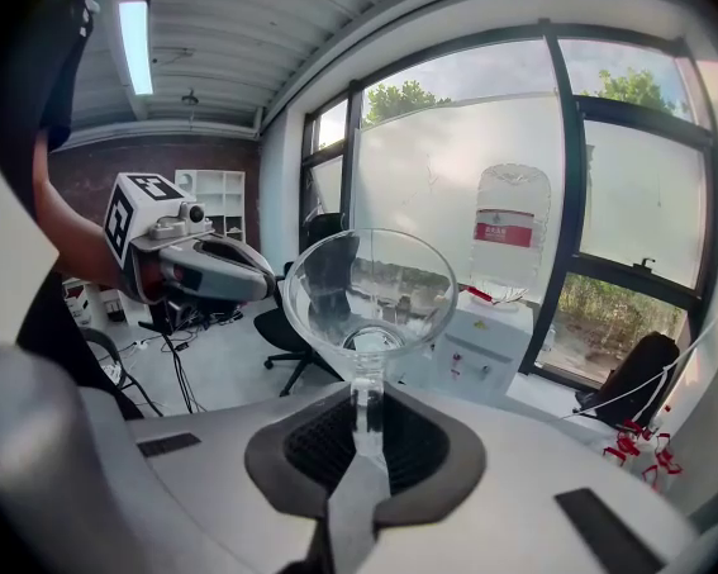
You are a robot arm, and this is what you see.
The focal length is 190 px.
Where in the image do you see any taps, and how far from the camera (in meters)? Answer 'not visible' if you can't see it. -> 459,363, 0.62 m
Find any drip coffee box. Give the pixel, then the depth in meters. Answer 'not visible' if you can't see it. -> not visible
